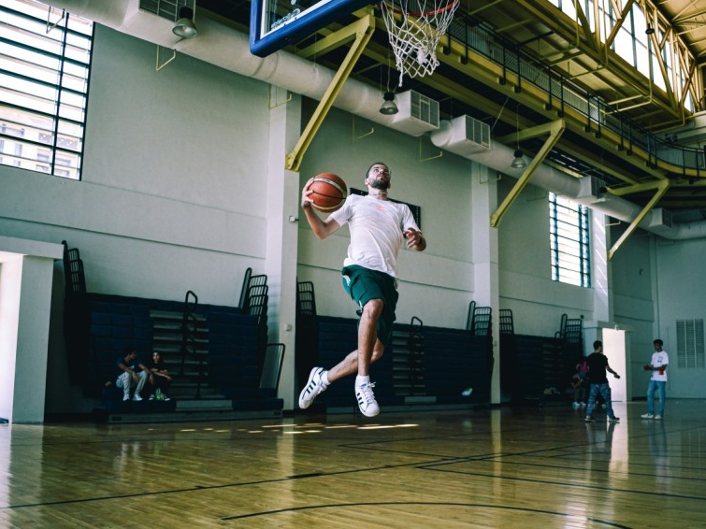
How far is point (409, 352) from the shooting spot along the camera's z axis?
14.8 meters

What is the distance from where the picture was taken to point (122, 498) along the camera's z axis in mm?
3016

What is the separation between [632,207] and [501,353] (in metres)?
7.91

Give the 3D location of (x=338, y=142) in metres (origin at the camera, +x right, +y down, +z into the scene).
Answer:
(-0.33, -2.68, 14.54)

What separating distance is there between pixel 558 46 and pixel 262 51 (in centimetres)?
1154

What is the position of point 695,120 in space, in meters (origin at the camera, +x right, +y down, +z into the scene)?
(11.90, -5.02, 22.83)

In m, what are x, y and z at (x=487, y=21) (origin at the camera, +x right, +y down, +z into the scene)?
(3.21, -5.80, 15.70)

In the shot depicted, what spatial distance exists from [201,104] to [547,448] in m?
9.01

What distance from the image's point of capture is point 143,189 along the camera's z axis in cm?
1128

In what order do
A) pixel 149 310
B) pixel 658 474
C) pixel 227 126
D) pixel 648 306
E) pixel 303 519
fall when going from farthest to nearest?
pixel 648 306
pixel 227 126
pixel 149 310
pixel 658 474
pixel 303 519

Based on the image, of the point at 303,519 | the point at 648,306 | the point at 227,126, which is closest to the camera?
the point at 303,519

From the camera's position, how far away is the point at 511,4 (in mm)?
14984

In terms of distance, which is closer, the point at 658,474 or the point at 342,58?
the point at 658,474

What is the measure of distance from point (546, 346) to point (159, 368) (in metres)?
12.6

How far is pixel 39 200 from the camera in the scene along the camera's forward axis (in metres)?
9.95

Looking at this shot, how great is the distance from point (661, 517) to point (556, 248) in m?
19.3

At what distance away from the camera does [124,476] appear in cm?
377

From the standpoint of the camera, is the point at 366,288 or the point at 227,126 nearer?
the point at 366,288

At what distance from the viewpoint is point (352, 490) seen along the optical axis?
3395 millimetres

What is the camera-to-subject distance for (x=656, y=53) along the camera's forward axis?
66.0 ft

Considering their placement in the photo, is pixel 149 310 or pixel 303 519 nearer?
pixel 303 519

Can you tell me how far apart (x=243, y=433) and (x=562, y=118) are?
11942mm

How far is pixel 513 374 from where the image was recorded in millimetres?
17538
